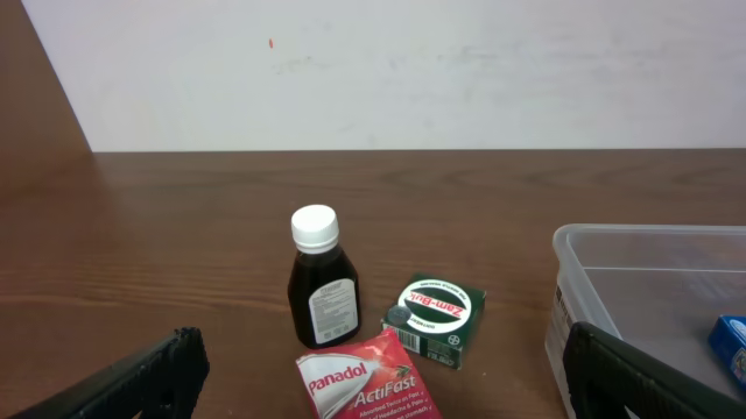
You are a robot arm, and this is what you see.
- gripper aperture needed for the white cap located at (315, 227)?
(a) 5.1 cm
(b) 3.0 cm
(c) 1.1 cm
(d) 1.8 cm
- (b) 3.0 cm
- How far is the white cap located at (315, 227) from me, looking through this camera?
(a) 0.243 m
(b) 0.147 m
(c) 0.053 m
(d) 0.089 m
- (a) 0.243 m
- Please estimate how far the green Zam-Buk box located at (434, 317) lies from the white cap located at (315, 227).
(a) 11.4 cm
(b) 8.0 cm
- (a) 11.4 cm
